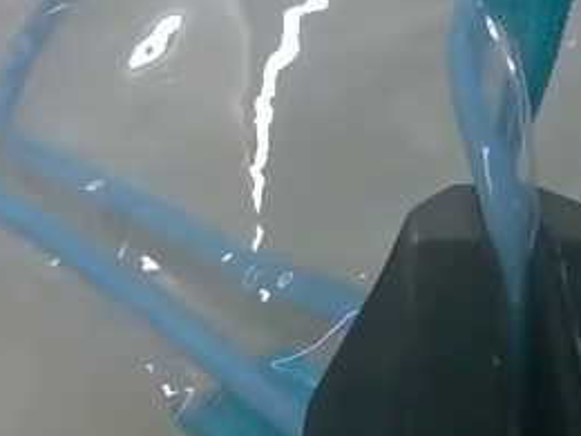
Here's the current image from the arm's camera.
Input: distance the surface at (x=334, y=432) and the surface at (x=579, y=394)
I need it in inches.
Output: ~0.7in
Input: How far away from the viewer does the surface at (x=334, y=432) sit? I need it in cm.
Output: ~6.4cm
